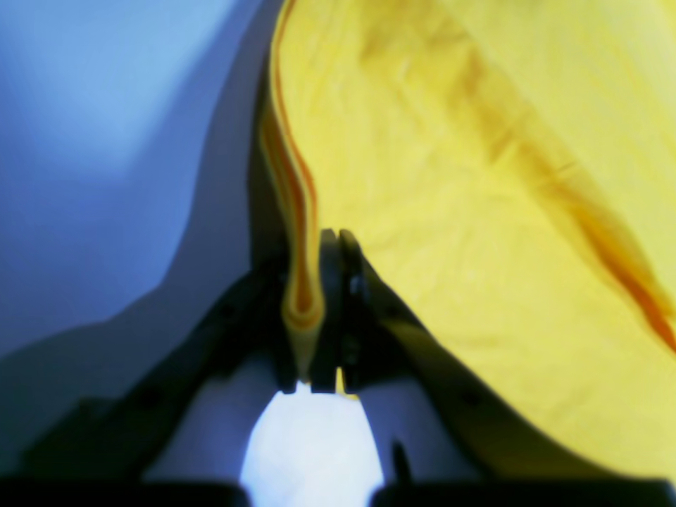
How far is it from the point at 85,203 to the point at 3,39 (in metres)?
0.04

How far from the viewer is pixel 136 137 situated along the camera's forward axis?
104mm

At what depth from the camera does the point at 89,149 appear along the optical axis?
0.323 feet

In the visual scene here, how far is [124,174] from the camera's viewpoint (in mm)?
102

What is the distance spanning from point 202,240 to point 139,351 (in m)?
0.04

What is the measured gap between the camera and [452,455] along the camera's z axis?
56 millimetres

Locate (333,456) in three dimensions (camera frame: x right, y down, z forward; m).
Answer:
(-0.002, 0.071, 0.133)

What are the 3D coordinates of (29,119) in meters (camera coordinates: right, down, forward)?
(-0.079, -0.034, 0.092)

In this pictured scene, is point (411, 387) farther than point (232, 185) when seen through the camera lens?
No

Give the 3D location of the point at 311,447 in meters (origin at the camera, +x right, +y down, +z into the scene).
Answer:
(-0.009, 0.066, 0.129)

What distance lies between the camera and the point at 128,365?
10.2 cm

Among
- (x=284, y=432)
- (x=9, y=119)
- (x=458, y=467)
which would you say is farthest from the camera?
(x=284, y=432)

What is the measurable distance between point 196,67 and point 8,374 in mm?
98

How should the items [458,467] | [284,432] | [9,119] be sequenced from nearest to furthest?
[458,467], [9,119], [284,432]

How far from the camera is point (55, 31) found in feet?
0.31

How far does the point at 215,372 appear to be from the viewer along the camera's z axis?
66 mm

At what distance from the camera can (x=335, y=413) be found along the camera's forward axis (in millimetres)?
133

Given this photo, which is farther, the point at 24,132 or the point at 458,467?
the point at 24,132

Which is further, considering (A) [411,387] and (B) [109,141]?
(B) [109,141]

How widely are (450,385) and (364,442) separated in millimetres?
88

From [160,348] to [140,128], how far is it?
0.06 m

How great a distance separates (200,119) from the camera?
4.45 inches

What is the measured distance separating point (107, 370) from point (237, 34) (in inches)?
4.24
